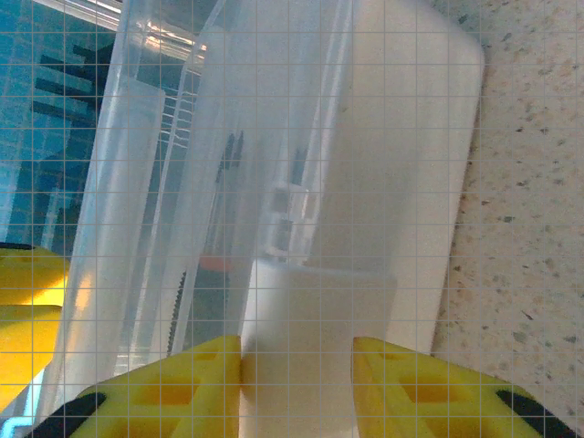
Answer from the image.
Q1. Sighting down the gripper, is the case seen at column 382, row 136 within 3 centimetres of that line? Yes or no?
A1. No

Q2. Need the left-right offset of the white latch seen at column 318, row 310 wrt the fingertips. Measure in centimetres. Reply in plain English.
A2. Roughly 0.5 centimetres right for the white latch seen at column 318, row 310.

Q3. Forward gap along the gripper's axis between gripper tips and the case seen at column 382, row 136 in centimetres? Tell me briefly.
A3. 4.1 centimetres.

